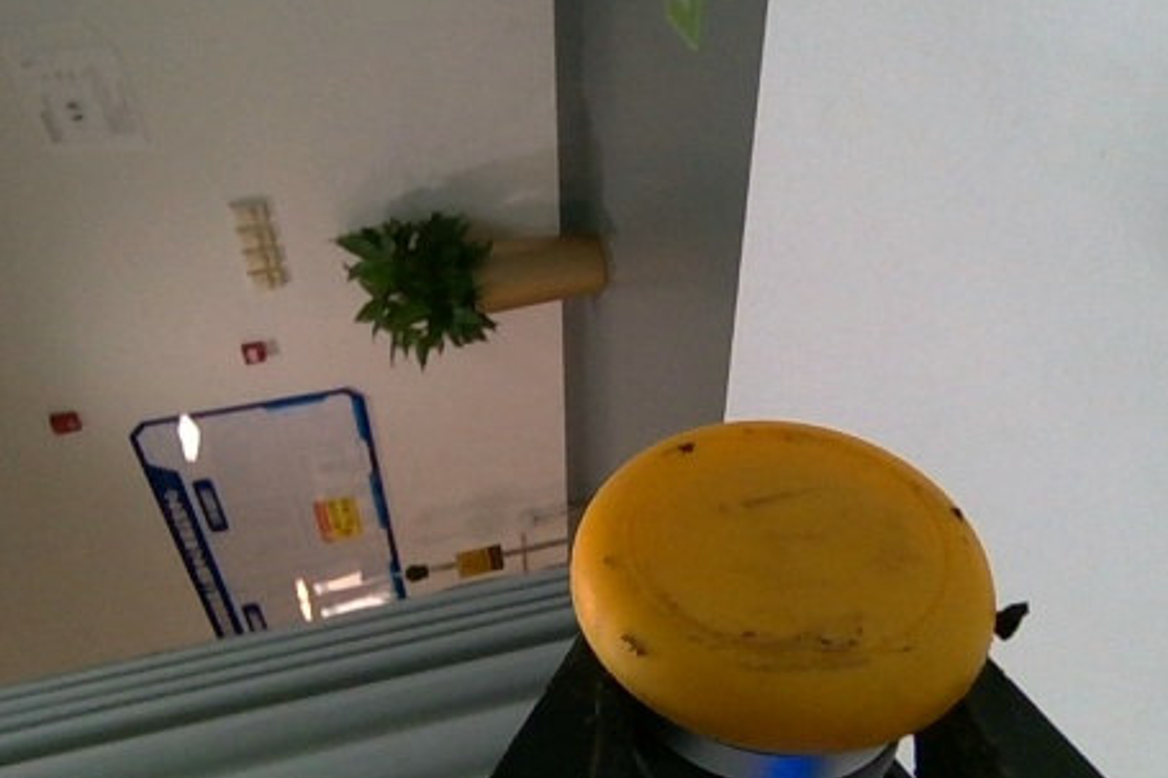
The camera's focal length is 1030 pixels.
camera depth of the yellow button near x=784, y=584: 8.0 cm.
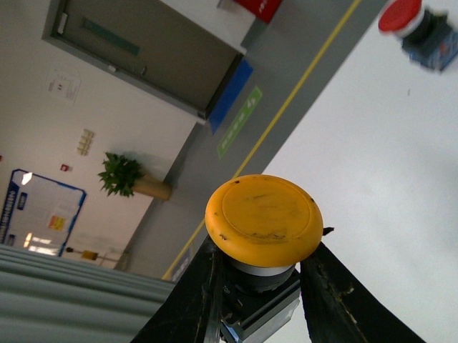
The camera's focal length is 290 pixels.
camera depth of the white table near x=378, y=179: 29.6 cm.
